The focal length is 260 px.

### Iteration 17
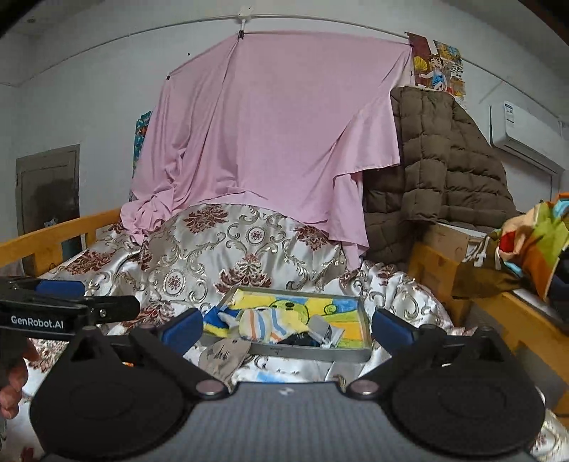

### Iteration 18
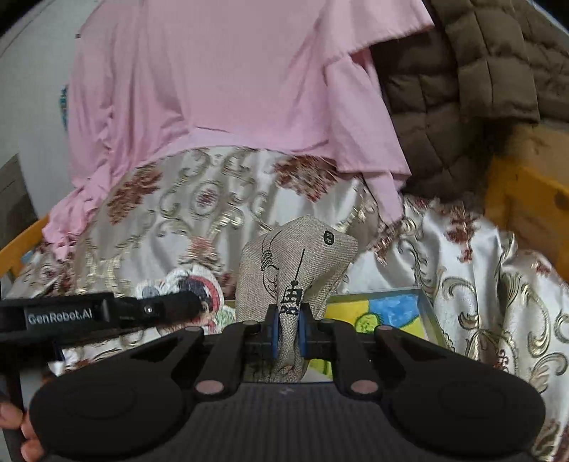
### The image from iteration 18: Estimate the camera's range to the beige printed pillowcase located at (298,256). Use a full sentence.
The beige printed pillowcase located at (298,256) appears at a camera distance of 158 mm.

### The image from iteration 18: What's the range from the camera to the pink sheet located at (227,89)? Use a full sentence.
The distance from the camera to the pink sheet located at (227,89) comes out to 653 mm.

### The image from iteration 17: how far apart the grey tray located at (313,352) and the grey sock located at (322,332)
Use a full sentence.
As the crow flies, the grey tray located at (313,352) to the grey sock located at (322,332) is 54 mm.

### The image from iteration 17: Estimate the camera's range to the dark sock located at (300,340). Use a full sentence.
The estimated depth of the dark sock located at (300,340) from the camera is 495 mm.

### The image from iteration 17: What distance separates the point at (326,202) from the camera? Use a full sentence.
The photo places the point at (326,202) at a depth of 1109 mm.

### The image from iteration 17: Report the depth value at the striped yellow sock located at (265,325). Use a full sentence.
The distance from the camera to the striped yellow sock located at (265,325) comes out to 527 mm.

